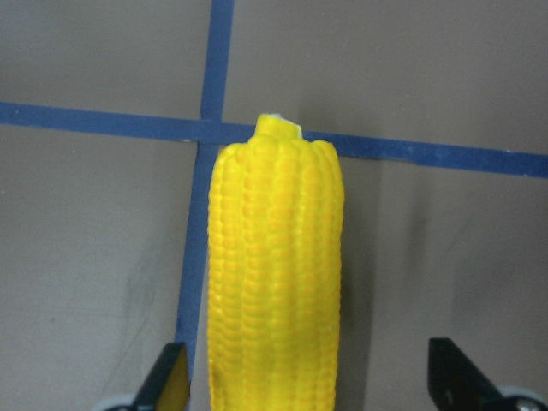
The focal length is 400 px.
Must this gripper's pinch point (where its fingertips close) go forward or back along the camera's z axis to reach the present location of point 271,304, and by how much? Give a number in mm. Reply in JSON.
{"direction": "back", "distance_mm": 30}

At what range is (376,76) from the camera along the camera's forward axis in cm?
17.1

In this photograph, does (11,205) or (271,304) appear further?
(11,205)

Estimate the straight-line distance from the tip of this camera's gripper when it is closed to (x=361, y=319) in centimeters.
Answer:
2.9

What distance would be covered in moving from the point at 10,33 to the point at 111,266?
0.12 m

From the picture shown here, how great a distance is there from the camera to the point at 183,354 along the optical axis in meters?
0.14

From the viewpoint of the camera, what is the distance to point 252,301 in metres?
0.13

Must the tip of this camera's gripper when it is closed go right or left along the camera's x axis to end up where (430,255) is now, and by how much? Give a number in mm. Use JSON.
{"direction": "right", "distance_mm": 54}

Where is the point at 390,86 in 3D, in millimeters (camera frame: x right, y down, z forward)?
(49, -52, 171)

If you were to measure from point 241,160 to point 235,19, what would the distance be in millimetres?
79

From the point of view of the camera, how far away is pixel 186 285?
0.18m

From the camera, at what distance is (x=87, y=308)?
179mm

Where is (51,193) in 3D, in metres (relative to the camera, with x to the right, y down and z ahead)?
(-0.101, -0.006, 0.180)

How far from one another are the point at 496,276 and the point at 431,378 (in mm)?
56

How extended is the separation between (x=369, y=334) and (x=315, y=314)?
0.05 m

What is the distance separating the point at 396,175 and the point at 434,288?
0.167ft

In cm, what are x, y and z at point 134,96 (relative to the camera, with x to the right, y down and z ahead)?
(-6.2, -4.9, 17.7)

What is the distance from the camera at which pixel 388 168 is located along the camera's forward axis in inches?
6.73

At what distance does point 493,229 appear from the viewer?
16.9 centimetres

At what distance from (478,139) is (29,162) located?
19.8 centimetres

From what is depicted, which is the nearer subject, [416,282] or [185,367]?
[185,367]

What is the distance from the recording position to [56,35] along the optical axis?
178 millimetres

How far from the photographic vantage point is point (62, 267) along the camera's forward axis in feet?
0.59

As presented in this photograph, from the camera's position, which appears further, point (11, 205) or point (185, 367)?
point (11, 205)

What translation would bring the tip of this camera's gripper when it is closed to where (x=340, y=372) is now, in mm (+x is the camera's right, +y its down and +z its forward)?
(16, 14, 13)
